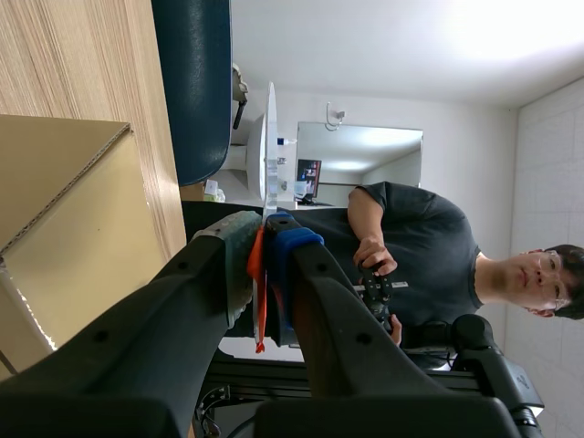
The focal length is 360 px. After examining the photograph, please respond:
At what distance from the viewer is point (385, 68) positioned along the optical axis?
203.4 cm

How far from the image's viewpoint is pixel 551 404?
78.80 inches

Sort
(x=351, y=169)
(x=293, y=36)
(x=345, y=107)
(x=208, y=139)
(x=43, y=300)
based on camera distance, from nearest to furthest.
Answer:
(x=43, y=300), (x=208, y=139), (x=293, y=36), (x=345, y=107), (x=351, y=169)

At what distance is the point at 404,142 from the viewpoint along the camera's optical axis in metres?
2.54

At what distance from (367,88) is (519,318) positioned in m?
1.79

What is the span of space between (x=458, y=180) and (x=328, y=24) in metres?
1.39

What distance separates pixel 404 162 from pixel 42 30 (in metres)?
2.57

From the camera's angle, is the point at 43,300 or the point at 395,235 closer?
the point at 43,300

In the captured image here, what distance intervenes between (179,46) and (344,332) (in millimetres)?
510

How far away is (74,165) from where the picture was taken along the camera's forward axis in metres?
0.14

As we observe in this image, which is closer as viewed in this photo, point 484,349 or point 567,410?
point 484,349

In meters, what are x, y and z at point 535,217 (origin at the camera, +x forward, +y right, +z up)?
(2.195, 1.475, -0.005)

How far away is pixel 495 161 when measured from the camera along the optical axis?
2406mm

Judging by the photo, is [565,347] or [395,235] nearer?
[395,235]

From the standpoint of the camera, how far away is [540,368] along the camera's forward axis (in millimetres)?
2090

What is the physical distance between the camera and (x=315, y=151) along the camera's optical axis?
2707 mm

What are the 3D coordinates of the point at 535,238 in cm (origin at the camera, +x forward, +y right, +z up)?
(218.5, 146.8, -13.5)

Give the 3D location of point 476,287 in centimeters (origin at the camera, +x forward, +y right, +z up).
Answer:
(95.6, 48.2, -19.2)

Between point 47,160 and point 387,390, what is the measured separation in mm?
150

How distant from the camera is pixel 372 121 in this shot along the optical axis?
2.44 metres

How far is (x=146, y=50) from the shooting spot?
41.2 centimetres

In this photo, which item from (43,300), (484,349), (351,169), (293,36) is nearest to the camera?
(43,300)

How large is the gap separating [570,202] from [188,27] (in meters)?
2.22
